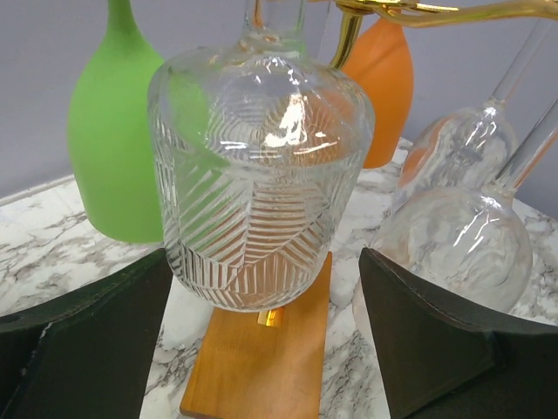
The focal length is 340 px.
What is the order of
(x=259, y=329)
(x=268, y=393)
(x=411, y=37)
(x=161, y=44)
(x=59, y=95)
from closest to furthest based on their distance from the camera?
1. (x=268, y=393)
2. (x=259, y=329)
3. (x=59, y=95)
4. (x=161, y=44)
5. (x=411, y=37)

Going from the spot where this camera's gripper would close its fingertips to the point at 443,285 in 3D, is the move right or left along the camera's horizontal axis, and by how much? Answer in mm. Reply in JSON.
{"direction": "right", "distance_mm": 77}

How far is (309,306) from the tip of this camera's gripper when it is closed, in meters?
0.246

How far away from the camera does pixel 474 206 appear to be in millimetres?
143

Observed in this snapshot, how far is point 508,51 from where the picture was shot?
0.560m

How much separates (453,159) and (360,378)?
0.241 m

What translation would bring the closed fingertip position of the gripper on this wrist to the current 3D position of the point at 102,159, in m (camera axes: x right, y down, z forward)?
(-0.084, -0.046, 0.022)

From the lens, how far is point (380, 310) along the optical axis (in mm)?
120

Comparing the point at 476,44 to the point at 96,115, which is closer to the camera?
the point at 96,115

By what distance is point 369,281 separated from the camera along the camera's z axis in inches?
5.37

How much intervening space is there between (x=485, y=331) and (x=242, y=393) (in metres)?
0.289

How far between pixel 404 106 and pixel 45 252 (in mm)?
426

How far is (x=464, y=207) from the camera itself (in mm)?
145

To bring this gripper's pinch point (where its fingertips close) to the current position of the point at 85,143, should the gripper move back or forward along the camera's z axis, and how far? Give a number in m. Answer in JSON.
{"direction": "forward", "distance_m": 0.020}

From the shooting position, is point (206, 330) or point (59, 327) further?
point (206, 330)

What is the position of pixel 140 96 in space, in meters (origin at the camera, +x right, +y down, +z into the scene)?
(-0.067, -0.056, 0.162)

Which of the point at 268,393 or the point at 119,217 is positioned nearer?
the point at 119,217

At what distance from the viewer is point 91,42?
1.427 ft

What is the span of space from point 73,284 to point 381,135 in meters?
0.361

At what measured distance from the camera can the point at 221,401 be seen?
0.972 ft

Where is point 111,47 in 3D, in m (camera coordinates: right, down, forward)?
(-0.080, -0.078, 0.158)

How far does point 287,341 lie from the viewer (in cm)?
34.5

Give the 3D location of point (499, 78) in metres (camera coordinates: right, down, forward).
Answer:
(0.377, -0.235, 0.586)

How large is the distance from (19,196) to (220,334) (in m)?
0.351

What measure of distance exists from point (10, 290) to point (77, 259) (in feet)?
0.226

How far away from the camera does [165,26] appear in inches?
19.48

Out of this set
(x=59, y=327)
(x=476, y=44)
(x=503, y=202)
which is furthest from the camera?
(x=476, y=44)
